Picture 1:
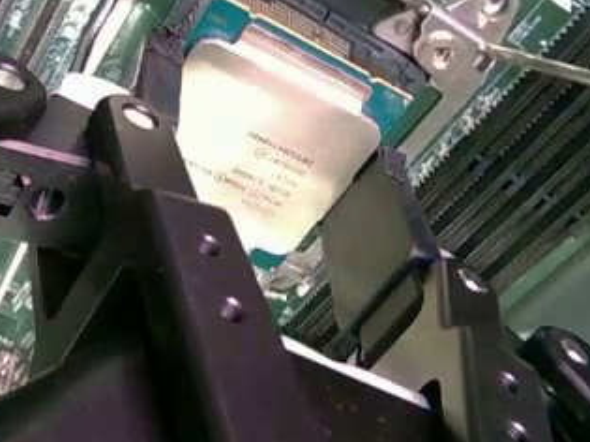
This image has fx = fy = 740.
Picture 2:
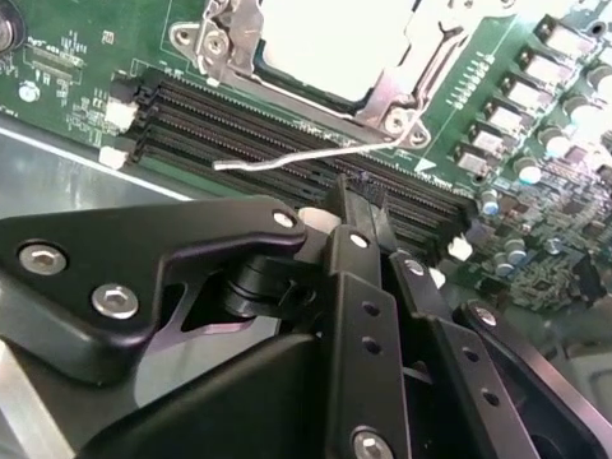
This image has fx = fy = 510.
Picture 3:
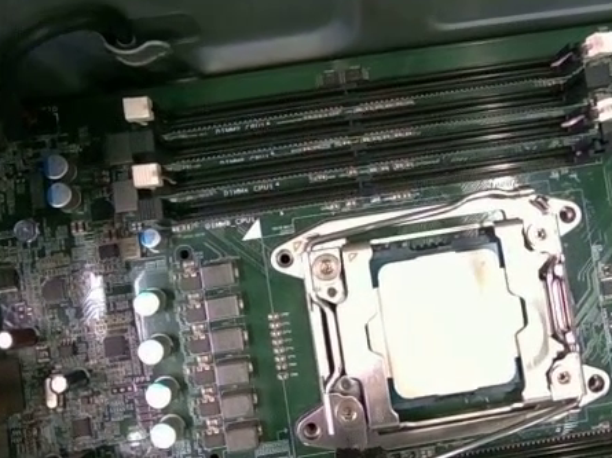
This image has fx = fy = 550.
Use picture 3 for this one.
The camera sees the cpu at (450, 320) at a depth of 17 cm.
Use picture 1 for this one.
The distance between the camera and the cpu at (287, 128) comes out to 15 cm.
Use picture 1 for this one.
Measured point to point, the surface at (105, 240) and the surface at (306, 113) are 6 cm apart.
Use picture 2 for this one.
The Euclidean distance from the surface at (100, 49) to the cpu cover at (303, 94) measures 8 cm.
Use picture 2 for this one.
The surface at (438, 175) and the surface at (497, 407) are 14 cm apart.
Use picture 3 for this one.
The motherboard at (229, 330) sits 17 cm from the camera.
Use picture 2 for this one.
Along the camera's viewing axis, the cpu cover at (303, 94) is 18 cm out.
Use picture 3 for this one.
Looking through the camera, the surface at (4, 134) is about 17 cm away.
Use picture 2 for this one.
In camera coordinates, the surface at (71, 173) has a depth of 20 cm.
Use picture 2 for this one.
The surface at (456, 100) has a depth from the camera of 18 cm.
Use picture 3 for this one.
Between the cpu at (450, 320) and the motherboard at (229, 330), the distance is 7 cm.
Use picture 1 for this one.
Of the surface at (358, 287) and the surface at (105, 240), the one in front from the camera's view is the surface at (105, 240).
